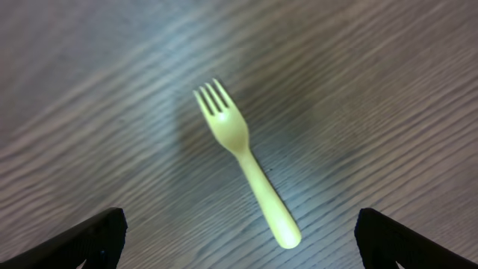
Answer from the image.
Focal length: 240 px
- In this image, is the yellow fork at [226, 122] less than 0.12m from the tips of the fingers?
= yes
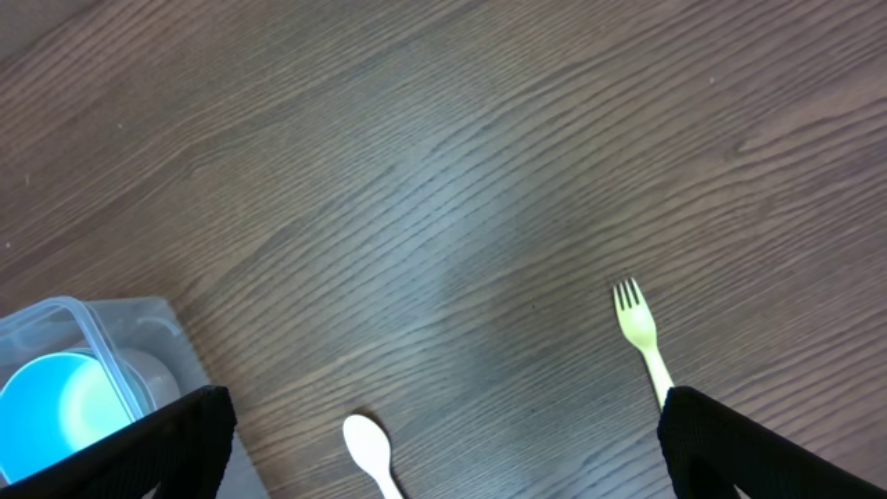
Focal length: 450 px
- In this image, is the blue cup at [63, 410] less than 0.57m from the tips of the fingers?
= yes
